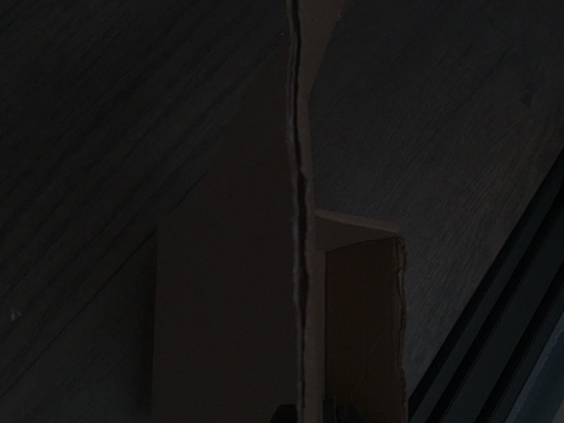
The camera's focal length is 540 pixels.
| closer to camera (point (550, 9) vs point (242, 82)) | Point (242, 82) |
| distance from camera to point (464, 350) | 33.0 centimetres |
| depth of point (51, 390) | 26.2 centimetres |
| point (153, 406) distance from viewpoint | 24.3 centimetres |
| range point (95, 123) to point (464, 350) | 25.7 centimetres |
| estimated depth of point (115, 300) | 27.8 centimetres |
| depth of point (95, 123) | 29.1 centimetres |
